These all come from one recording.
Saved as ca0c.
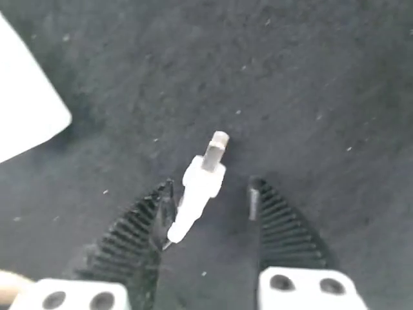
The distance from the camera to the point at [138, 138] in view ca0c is 12 cm.
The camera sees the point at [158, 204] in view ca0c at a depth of 11 cm.
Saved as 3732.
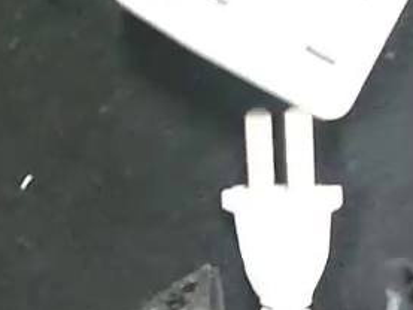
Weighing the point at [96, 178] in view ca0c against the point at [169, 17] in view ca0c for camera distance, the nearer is the point at [169, 17] in view ca0c.
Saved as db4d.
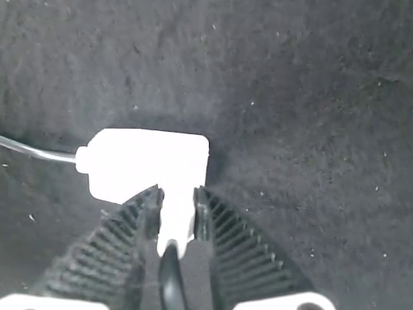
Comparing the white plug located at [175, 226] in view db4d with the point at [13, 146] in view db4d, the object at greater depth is the point at [13, 146] in view db4d.
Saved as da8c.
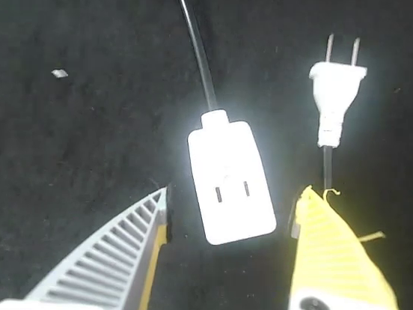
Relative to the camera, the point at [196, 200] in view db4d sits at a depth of 12 cm.
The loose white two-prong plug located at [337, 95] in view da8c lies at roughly 16 cm from the camera.
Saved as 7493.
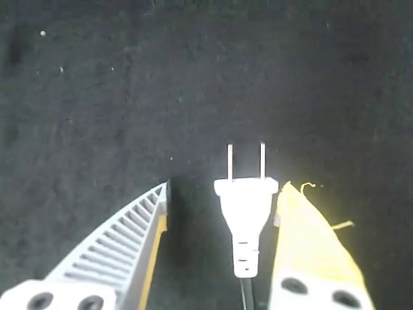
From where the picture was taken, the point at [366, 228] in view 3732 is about 14 cm away.
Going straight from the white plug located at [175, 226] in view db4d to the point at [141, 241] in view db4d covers 2 cm.
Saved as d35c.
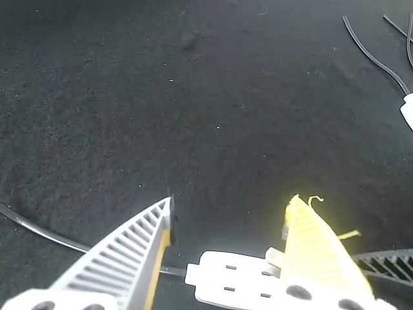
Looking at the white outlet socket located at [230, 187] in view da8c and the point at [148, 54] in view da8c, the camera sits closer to the white outlet socket located at [230, 187] in view da8c.
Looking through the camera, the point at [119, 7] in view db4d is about 13 cm away.
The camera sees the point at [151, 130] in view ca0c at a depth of 12 cm.
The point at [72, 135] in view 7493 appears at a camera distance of 13 cm.
